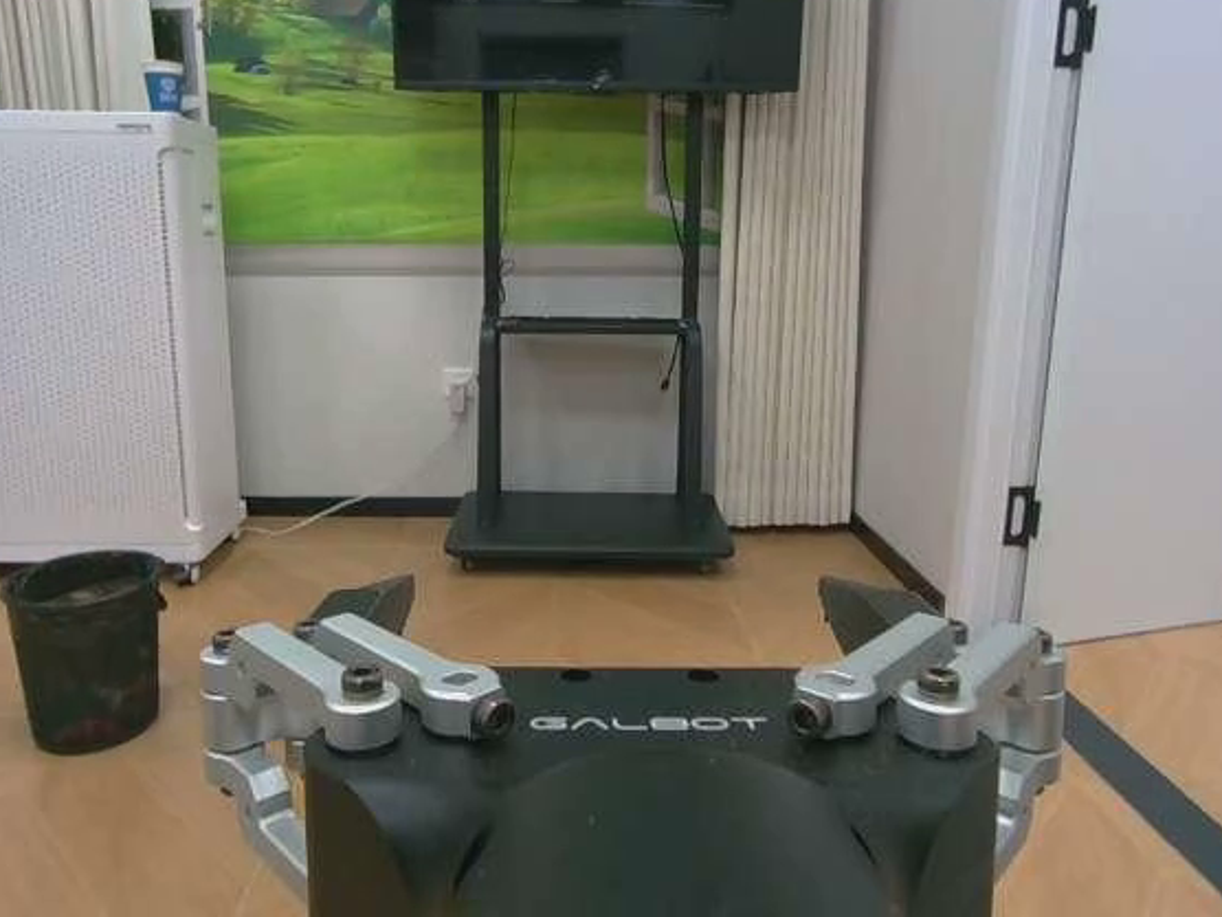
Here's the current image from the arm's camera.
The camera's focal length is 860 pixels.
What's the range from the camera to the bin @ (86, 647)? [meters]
1.303 m
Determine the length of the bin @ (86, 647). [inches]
12.7 in
